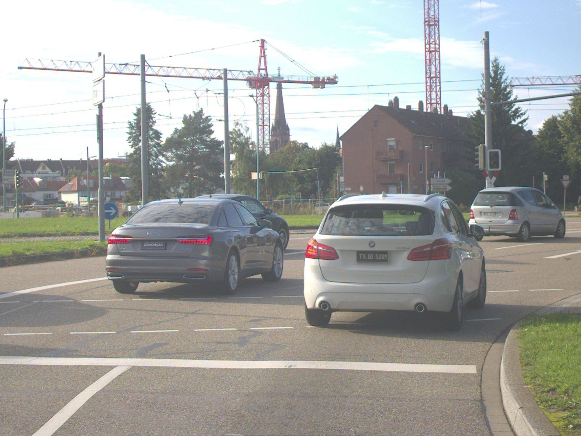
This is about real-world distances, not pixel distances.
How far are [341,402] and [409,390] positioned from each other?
0.84 meters

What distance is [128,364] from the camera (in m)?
11.2

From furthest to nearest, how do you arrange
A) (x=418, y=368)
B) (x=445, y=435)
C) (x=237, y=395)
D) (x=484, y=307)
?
(x=484, y=307) → (x=418, y=368) → (x=237, y=395) → (x=445, y=435)

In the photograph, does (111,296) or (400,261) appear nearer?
(400,261)

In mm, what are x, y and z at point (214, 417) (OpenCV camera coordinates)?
(-531, 1379, 8666)

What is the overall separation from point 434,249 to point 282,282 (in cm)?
816

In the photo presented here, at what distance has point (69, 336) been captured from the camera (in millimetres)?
13423

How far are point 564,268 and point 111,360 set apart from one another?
49.2ft

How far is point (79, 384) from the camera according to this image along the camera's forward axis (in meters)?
10.1

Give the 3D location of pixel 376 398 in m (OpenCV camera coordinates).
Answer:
(0.66, 1.37, 9.50)

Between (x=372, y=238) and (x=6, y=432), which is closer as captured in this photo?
(x=6, y=432)

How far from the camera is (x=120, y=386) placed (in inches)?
395

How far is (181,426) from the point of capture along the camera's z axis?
833cm

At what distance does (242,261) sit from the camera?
18766mm

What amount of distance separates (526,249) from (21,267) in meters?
12.8

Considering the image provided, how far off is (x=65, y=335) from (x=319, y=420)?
573 centimetres

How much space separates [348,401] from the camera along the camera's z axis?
9.37m

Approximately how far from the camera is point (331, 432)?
27.0ft

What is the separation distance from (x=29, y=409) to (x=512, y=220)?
87.5 feet

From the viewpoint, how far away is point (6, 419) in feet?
28.0

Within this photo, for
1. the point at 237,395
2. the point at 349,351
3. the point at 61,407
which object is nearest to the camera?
the point at 61,407

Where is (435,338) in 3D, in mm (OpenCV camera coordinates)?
(1576, 1305, 13565)

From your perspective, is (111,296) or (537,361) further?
(111,296)
